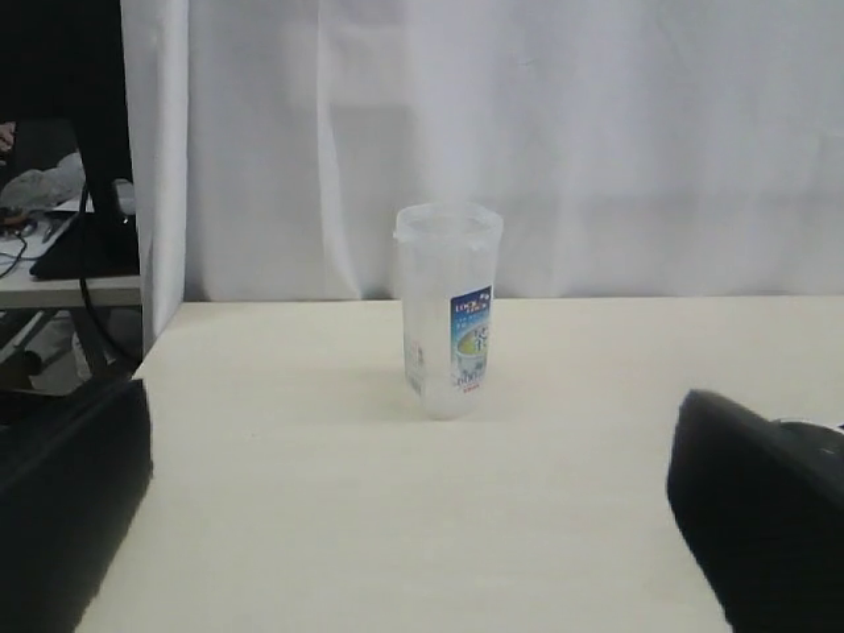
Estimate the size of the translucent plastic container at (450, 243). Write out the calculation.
Actual size ~ 17.7 cm
Opposite edges: (448, 205), (448, 418)
Size in pixels = 418 - 205 = 213 px
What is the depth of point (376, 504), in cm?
45.9
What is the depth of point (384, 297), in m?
0.749
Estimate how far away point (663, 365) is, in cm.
61.6
